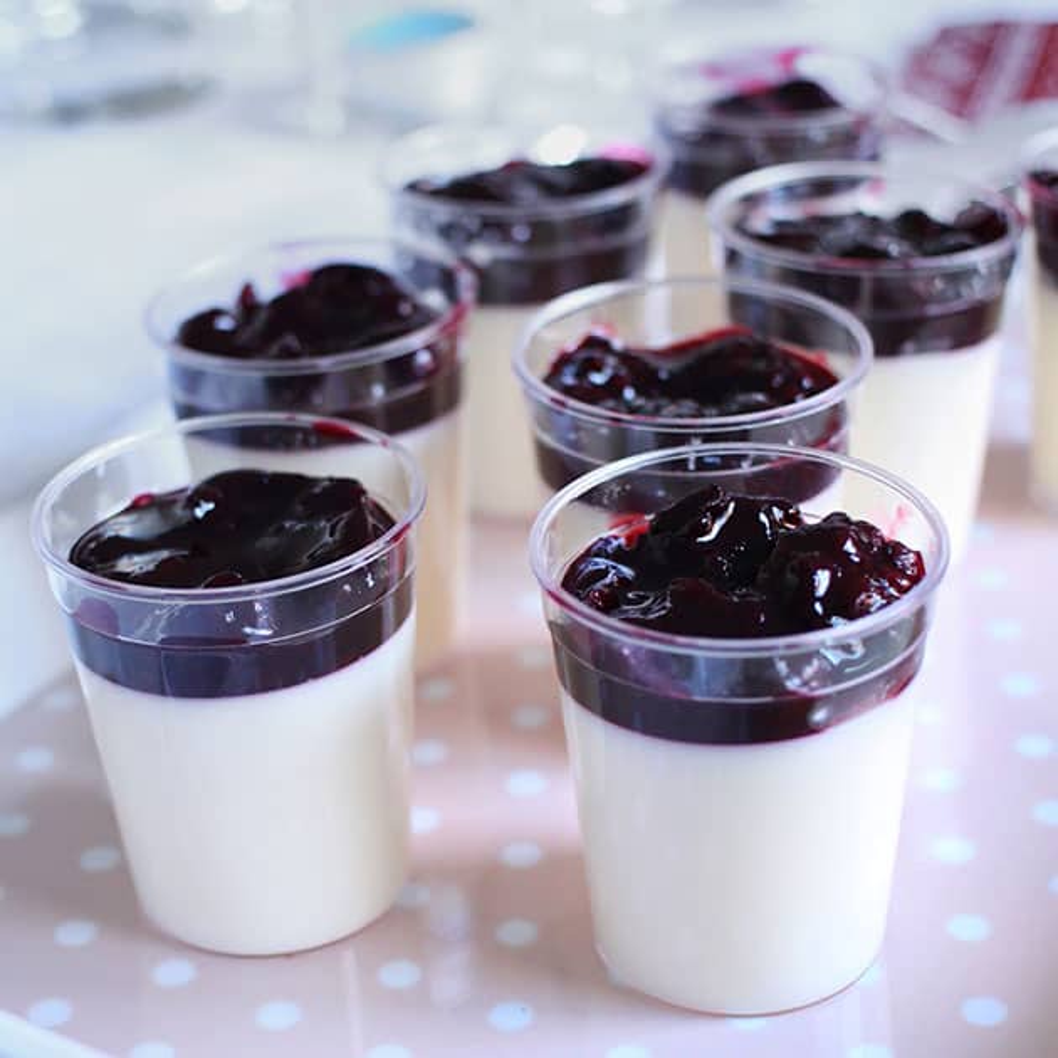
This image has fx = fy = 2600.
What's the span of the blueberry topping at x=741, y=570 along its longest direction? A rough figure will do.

around 6 centimeters

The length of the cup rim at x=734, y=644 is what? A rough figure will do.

6 centimeters.

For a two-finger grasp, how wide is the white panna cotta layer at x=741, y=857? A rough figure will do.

It measures about 5 centimeters.

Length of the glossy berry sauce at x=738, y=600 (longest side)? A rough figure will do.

around 6 centimeters

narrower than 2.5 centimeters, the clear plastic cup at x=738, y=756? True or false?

false

